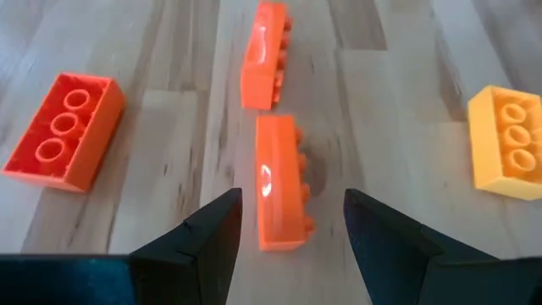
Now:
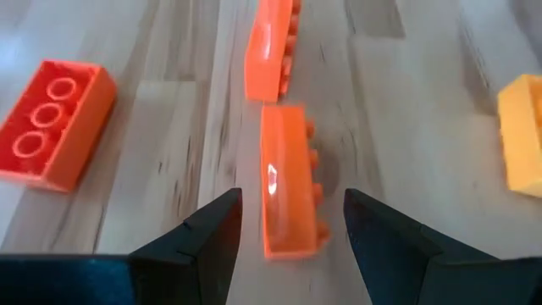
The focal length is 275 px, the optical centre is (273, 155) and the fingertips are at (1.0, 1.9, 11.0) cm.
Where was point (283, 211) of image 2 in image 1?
[277, 207]
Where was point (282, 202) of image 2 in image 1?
[276, 200]
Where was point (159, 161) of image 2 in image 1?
[165, 164]
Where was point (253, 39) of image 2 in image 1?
[249, 54]
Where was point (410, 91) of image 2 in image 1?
[390, 100]
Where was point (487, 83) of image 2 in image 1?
[460, 91]
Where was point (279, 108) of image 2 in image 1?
[272, 116]
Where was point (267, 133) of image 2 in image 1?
[261, 140]
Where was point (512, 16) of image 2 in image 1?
[484, 30]
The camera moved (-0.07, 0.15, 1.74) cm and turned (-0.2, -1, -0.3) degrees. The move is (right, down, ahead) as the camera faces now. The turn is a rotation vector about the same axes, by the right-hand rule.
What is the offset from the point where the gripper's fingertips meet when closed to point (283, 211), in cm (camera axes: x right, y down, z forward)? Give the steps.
In image 1: (277, 207)
Lens distortion: small
Without the rotation = (277, 207) rotated by (0.2, 1, 0.3) degrees = (282, 206)
Disparity in y = 206 - 211 = -5 px, too small to triangulate
Depth by eye ≈ 10.8 cm
Right of the camera = (x - centre x) · depth / focal length = (283 - 273) · 10.8 / 275 = 0.4 cm
Down from the camera = (y - centre y) · depth / focal length = (211 - 155) · 10.8 / 275 = 2.2 cm
Offset = (right, down, depth) - fingertips = (0.4, 2.2, 10.8) - (1.0, 1.9, 11.0) = (-0.6, 0.3, -0.2) cm
If I closed now, would that point be between the fingertips? yes
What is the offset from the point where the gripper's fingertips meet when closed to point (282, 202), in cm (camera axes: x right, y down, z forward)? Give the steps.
In image 1: (276, 200)
Lens distortion: small
Without the rotation = (276, 200) rotated by (0.2, 1, 0.3) degrees = (281, 199)
Disparity in y = 199 - 202 = -3 px, too small to triangulate
Depth by eye ≈ 11.0 cm
Right of the camera = (x - centre x) · depth / focal length = (282 - 273) · 11.0 / 275 = 0.4 cm
Down from the camera = (y - centre y) · depth / focal length = (202 - 155) · 11.0 / 275 = 1.9 cm
Offset = (right, down, depth) - fingertips = (0.4, 1.9, 11.0) - (1.0, 1.9, 11.0) = (-0.6, 0.0, 0.0) cm
If I closed now, would that point be between the fingertips? yes
